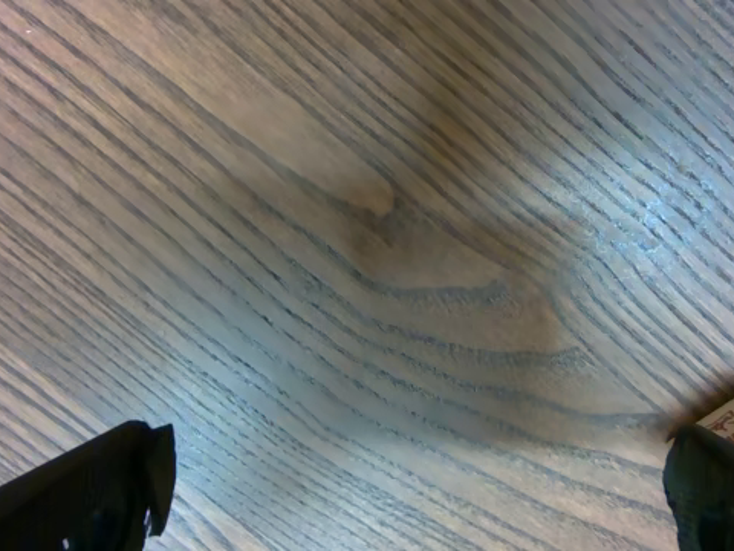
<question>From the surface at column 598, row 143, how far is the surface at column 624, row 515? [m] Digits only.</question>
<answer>0.113</answer>
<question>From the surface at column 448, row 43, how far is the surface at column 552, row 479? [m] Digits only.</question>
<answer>0.130</answer>
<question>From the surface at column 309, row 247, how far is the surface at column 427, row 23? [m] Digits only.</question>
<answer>0.067</answer>
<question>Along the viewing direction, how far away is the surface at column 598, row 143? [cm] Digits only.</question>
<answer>12.5</answer>
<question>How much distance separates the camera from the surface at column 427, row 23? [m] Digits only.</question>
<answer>0.126</answer>
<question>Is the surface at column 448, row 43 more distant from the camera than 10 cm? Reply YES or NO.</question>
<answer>YES</answer>
